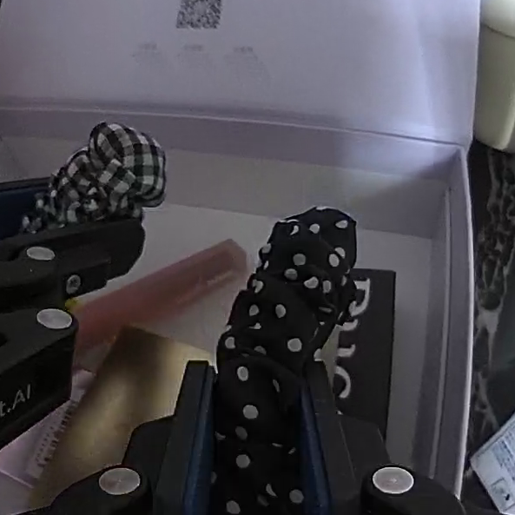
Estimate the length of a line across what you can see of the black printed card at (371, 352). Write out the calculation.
True size ≈ 1.9 cm
Edges: (337, 350), (392, 354)
Size in the image = √((392 − 337)² + (354 − 350)²) = 55 px
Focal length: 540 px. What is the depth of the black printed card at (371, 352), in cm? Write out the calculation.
Distance from the camera = focal length × true size ÷ size in the image = 540 × 1.9 ÷ 55 = 18.7 cm
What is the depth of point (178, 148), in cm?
22.6
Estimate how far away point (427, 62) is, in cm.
18.6
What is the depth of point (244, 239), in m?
0.236
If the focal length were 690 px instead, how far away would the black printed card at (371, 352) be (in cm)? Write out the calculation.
Distance from the camera = focal length × true size ÷ size in the image = 690 × 1.9 ÷ 55 = 23.8 cm
